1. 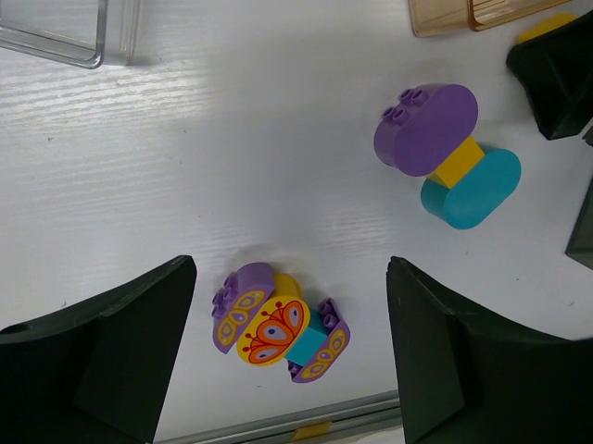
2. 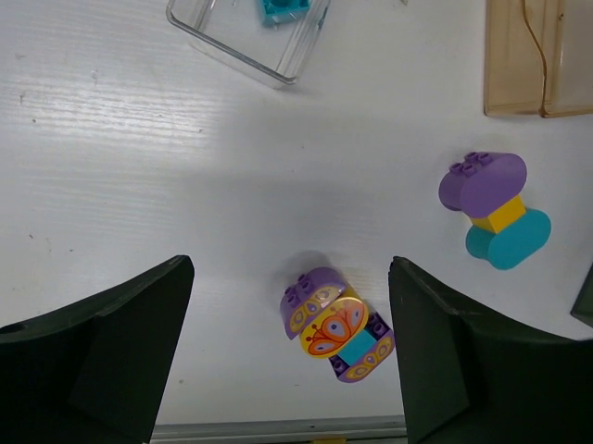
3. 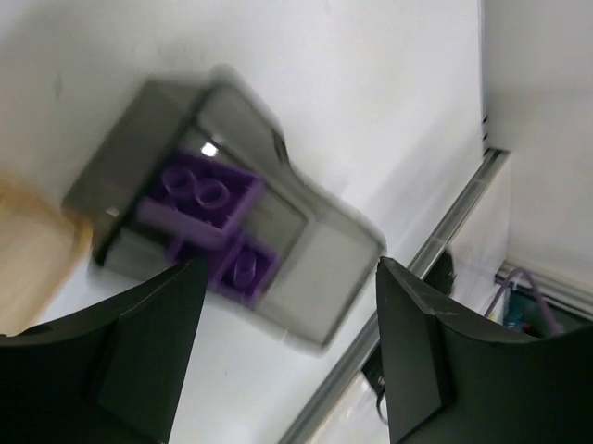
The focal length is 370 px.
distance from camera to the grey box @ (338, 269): 32.5 cm
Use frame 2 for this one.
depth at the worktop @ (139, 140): 26.4 cm
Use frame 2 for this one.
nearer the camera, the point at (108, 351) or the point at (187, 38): the point at (108, 351)
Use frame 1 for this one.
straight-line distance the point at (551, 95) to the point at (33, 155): 30.8 cm
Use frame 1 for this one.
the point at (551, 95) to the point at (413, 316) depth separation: 10.2 cm
